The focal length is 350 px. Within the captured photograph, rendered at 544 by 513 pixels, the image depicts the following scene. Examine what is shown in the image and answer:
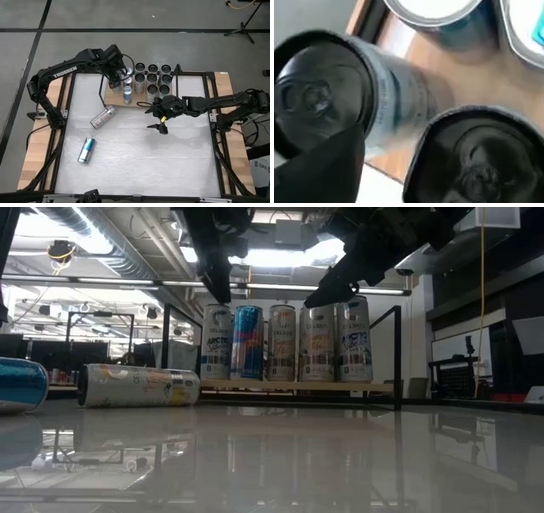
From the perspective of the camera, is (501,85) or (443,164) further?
(501,85)

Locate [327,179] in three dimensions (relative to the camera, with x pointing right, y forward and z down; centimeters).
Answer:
(-1.8, 8.0, 1.7)

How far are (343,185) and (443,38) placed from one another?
100 mm

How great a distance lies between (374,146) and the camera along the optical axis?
0.472 ft

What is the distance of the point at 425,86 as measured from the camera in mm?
200

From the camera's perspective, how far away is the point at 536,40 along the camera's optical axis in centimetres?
13.5

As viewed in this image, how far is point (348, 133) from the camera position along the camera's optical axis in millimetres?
99

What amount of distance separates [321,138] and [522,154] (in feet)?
0.249

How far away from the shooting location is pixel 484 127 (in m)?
0.123

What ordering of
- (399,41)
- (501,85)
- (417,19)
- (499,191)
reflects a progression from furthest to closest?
(399,41) > (501,85) > (417,19) > (499,191)

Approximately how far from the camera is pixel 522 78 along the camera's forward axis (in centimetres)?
26.2

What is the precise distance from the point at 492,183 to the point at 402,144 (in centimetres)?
7.0

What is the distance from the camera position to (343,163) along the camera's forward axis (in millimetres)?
89

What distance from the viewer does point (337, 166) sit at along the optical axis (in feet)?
0.279

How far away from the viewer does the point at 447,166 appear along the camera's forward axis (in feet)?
0.413

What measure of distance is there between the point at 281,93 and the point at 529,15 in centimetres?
10.4

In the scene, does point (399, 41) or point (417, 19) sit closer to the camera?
point (417, 19)

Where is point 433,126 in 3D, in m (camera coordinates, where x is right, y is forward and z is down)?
(0.009, 0.128, 0.009)

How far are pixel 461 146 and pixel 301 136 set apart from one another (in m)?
0.063

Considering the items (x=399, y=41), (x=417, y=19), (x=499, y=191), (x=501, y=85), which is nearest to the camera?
(x=499, y=191)

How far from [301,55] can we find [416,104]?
59 mm

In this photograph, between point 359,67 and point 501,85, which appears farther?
point 501,85

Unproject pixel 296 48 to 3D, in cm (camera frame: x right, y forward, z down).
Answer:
(-4.6, 14.4, -2.2)
